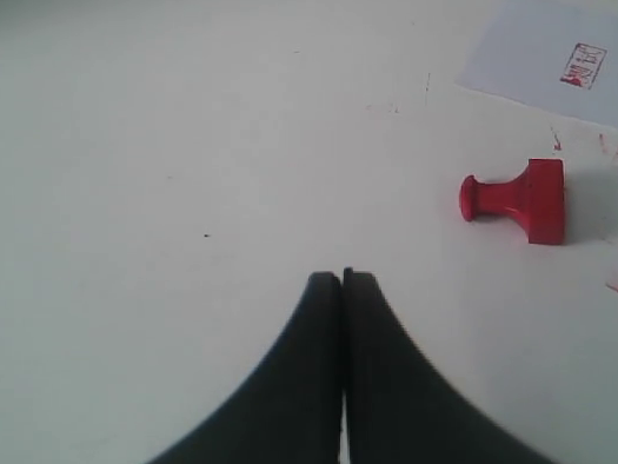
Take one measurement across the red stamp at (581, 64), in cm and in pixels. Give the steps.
True size ≈ 1.9 cm
Endpoints: (569, 59), (597, 71)
Size in the image = √((597 − 569)² + (71 − 59)²) = 30 px
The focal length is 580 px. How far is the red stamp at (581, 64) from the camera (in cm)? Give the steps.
Depth = focal length × true size ÷ size in the image = 580 × 1.9 ÷ 30 = 36.7 cm
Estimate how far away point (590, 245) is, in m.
0.30
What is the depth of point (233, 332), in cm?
28.6
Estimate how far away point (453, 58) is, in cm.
39.7
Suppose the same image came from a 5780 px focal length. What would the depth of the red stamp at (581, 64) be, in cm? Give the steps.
Depth = focal length × true size ÷ size in the image = 5780 × 1.9 ÷ 30 = 366.1 cm
